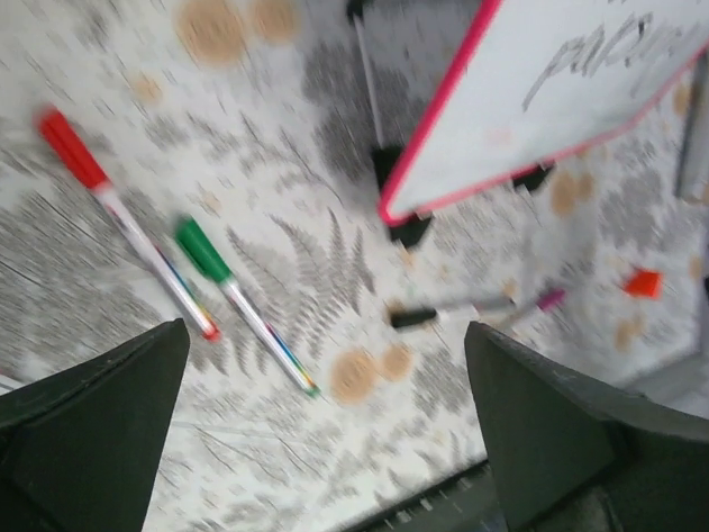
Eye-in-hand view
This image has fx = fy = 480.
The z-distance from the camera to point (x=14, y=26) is 20.8 cm.
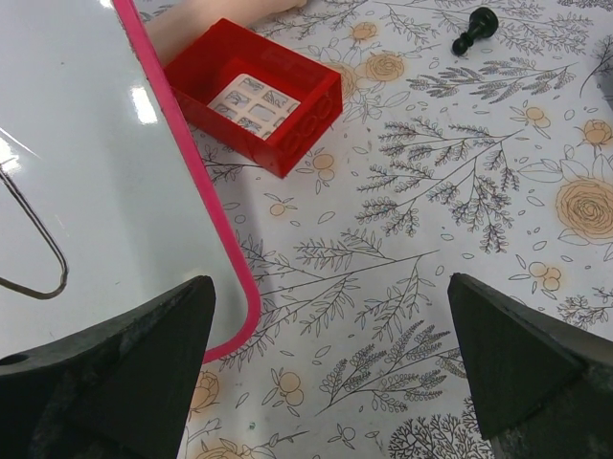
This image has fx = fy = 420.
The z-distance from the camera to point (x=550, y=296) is 20.4 cm.
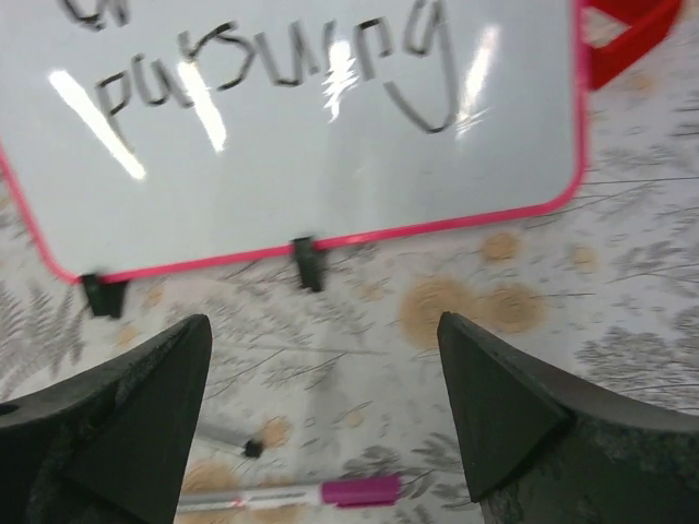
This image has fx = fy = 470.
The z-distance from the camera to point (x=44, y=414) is 6.9 cm.
